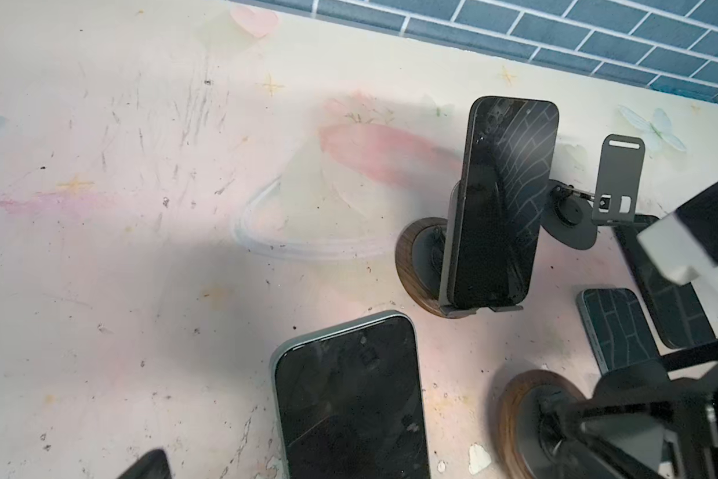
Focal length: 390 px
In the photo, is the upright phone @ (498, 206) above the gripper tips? Yes.
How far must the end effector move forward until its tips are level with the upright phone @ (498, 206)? Estimated 20.7 centimeters.
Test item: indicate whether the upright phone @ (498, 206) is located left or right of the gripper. Pretty sure it's right.
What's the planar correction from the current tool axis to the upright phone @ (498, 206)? Shift 10.6 centimeters right and 2.4 centimeters down.
